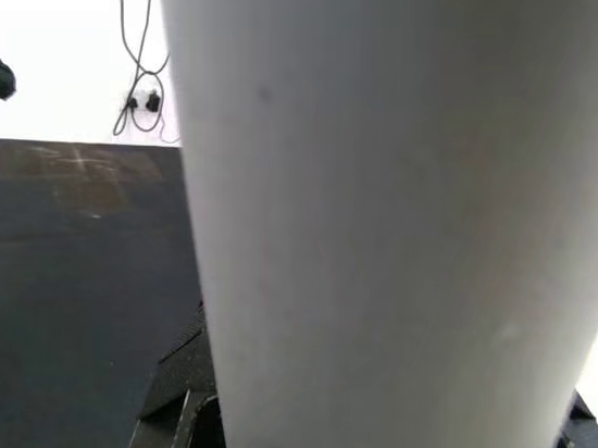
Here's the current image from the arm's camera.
Would you say the point at (113, 200) lies more than 190 mm from where the camera is? Return JSON.
Answer: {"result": true}
Can you tell if the point at (50, 327) is closer to the camera than the point at (94, 144)? Return JSON.
Answer: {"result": true}
For the log: distance between the point at (50, 327) and the point at (94, 144)? I need it in millimeters. Return JSON.
Answer: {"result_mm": 259}
Please tell me whether the point at (8, 261) or the point at (48, 195) is farther from the camera. Return JSON.
Answer: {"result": "point at (48, 195)"}
Give the depth of the point at (10, 284) relative to the camera. I need it in millimeters. Return JSON.
Answer: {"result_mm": 288}
Along the viewing direction, how far away is the point at (119, 296)? I need it in millimeters. Return JSON.
Answer: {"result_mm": 316}
Distance from the point at (119, 296) to the point at (8, 261)? I need it in millimeters. Return JSON.
Answer: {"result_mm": 77}
Quick check: how far is the point at (48, 195) from the point at (113, 200)? I need it in millimeters. Return JSON.
Answer: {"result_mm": 53}
